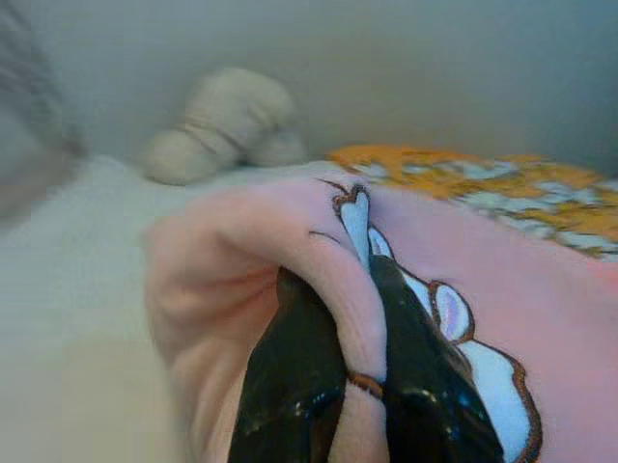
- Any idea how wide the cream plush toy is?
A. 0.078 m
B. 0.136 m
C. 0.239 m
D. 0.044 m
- C.
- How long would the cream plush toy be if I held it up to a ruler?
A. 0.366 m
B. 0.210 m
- A.
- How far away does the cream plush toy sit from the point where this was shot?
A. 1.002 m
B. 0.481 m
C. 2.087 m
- A.
